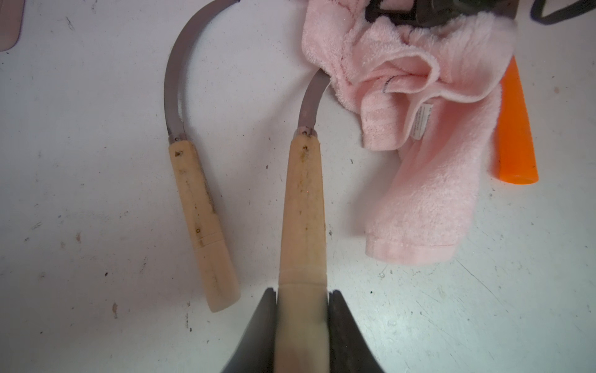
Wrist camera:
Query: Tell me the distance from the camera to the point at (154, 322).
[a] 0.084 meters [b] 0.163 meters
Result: b
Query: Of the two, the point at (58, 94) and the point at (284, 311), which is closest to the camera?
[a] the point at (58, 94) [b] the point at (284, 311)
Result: b
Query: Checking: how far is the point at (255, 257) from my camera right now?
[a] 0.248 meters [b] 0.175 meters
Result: b
